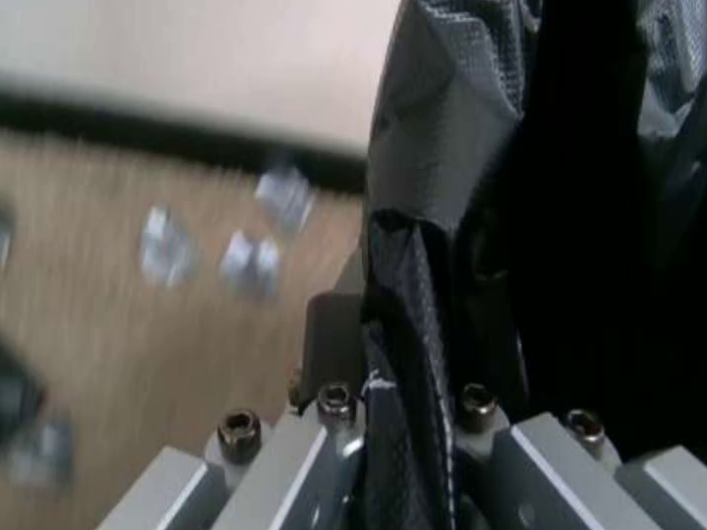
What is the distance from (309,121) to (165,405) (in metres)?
0.245

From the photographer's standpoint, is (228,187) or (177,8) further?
(228,187)

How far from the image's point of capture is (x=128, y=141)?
494mm

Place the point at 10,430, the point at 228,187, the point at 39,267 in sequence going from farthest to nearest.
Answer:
1. the point at 228,187
2. the point at 39,267
3. the point at 10,430

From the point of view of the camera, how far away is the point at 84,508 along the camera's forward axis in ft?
1.124

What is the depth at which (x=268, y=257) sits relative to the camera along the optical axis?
489mm

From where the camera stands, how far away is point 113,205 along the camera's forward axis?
0.469 m

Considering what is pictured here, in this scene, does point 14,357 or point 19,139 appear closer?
point 14,357

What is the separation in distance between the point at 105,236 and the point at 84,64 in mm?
121

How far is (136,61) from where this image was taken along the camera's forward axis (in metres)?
0.443

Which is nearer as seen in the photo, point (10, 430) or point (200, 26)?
point (10, 430)

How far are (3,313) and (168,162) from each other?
0.615 ft

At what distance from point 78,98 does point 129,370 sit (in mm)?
214

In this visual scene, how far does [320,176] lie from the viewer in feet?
1.738

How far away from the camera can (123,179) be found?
48.6cm

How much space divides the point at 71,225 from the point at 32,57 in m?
0.120

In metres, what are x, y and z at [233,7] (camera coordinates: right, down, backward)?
(-0.103, -0.166, -0.417)

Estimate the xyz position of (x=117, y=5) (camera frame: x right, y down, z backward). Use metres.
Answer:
(-0.202, -0.167, -0.411)

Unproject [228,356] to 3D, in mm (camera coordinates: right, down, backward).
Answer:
(-111, 61, -429)

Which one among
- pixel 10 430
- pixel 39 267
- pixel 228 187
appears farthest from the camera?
pixel 228 187

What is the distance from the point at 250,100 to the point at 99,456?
27.3 centimetres

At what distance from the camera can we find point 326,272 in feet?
1.650

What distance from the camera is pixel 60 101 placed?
46.4cm
